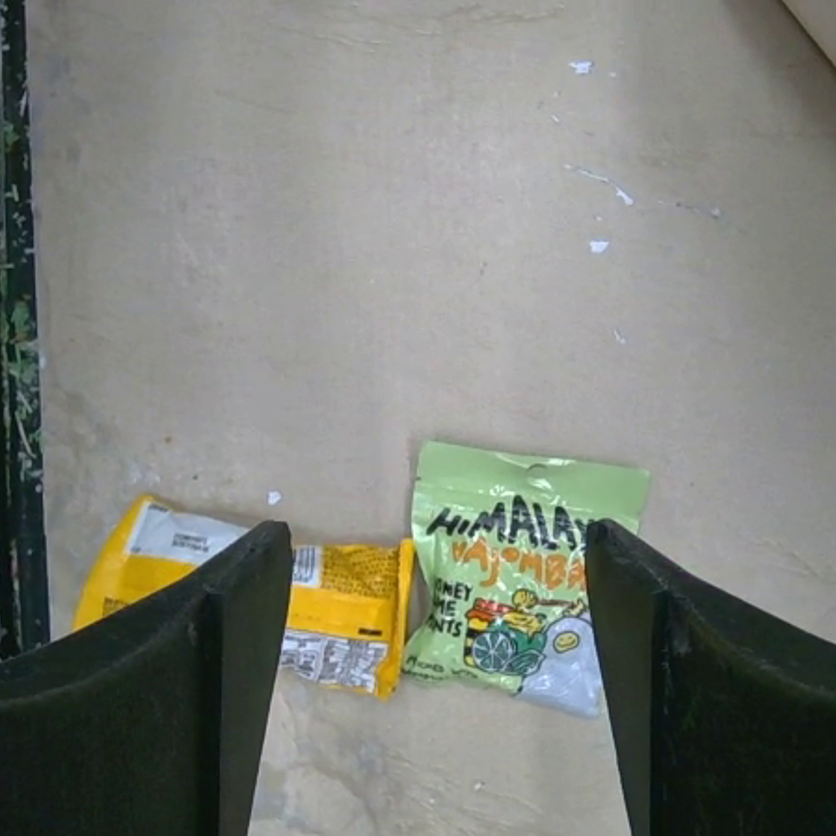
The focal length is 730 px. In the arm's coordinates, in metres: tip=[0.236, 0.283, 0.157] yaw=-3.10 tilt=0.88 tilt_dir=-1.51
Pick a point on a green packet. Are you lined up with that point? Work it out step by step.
Green packet: at (501, 520)
Going straight down, the gripper lands at: (450, 491)
Offset right in the picture ≈ 0.020 m
Offset up in the picture ≈ -0.012 m
Picture right, in the arm's axes = (cos(yaw), sin(yaw)) = (cos(-3.10), sin(-3.10)) = (-0.999, -0.042)
Picture up, in the arm's axes = (-sin(yaw), cos(yaw)) = (0.042, -0.999)
Move = offset right × picture right + offset up × picture up = 0.020 × (-0.999, -0.042) + (-0.012) × (0.042, -0.999) = (-0.020, 0.011) m
New position = tip + move = (0.236, 0.283) + (-0.020, 0.011) = (0.216, 0.294) m
Distance to move = √((-0.020)² + 0.011²) = 0.023 m
Lined up (within 0.02 m)? 0.023 ≥ 0.02, so no
